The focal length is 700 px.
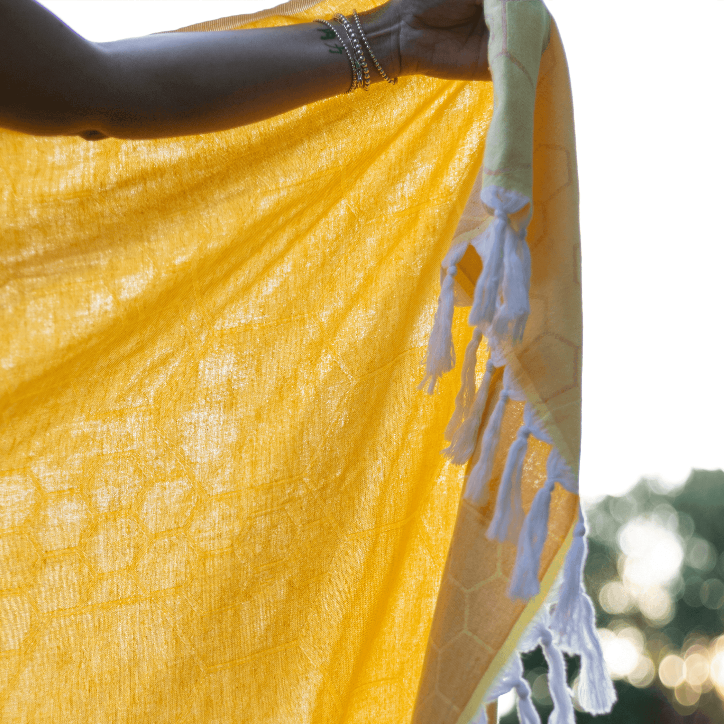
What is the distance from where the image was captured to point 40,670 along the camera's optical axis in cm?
80

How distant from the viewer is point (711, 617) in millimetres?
11086

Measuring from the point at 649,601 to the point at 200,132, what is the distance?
1246 centimetres

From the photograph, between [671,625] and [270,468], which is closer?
[270,468]

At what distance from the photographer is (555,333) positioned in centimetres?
74

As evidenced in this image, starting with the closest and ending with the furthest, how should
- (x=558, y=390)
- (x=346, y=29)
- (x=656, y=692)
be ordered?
(x=558, y=390) → (x=346, y=29) → (x=656, y=692)

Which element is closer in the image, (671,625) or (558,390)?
(558,390)

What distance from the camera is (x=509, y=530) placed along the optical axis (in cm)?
66

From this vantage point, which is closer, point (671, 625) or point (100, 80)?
point (100, 80)

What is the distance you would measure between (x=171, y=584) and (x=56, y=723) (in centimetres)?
19

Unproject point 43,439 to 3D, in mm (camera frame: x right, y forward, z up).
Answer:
(-378, 836, -92)

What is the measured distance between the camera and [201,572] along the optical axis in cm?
87

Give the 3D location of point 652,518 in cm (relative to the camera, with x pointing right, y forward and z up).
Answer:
(515, 1249, -278)

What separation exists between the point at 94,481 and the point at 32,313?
212 millimetres

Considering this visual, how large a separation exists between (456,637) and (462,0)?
710 mm

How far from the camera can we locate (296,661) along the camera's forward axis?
0.88 meters

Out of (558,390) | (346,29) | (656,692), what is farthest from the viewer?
(656,692)

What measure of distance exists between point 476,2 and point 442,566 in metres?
0.69

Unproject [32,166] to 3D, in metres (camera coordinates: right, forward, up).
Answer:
(-0.41, 0.88, 0.24)

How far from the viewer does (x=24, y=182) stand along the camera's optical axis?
0.87 m

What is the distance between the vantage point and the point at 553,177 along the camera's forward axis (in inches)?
30.7

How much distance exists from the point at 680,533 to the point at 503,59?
42.5 feet

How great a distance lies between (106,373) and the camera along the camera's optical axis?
868 millimetres
